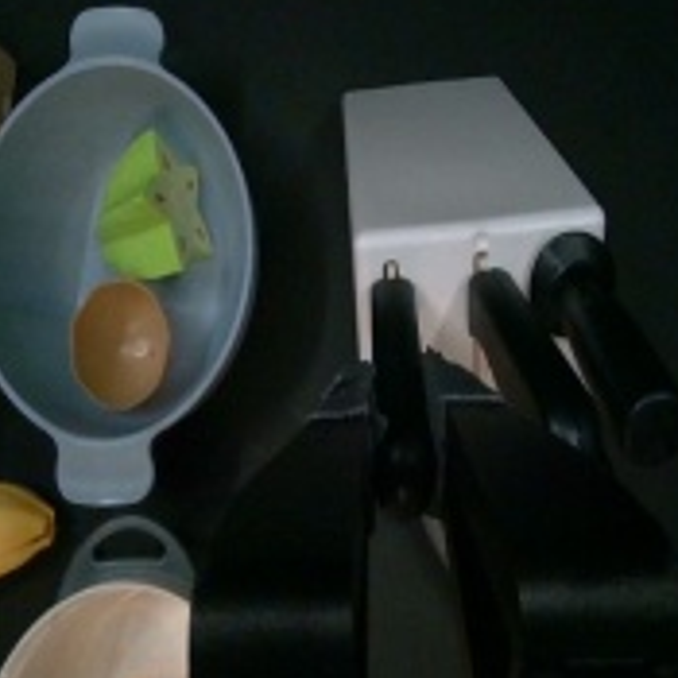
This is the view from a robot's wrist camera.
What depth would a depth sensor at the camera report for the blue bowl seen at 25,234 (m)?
0.273 meters.

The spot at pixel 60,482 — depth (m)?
0.249 meters.

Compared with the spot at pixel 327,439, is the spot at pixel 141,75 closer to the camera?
Nope.

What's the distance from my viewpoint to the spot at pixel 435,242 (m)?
0.159 meters.

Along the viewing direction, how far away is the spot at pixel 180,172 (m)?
0.281 meters.

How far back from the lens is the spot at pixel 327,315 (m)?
0.302 meters.

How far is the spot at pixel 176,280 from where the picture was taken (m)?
0.293 meters.

